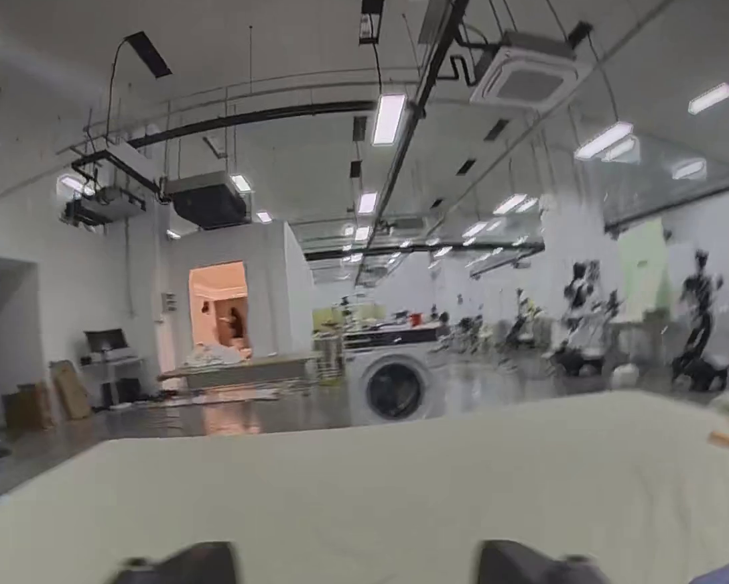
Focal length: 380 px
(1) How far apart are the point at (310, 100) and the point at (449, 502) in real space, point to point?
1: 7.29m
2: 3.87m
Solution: 1
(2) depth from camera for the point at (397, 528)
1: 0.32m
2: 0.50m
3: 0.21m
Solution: 2
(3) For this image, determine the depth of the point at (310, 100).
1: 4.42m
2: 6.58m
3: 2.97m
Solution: 2
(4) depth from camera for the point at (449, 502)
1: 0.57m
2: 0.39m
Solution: 1
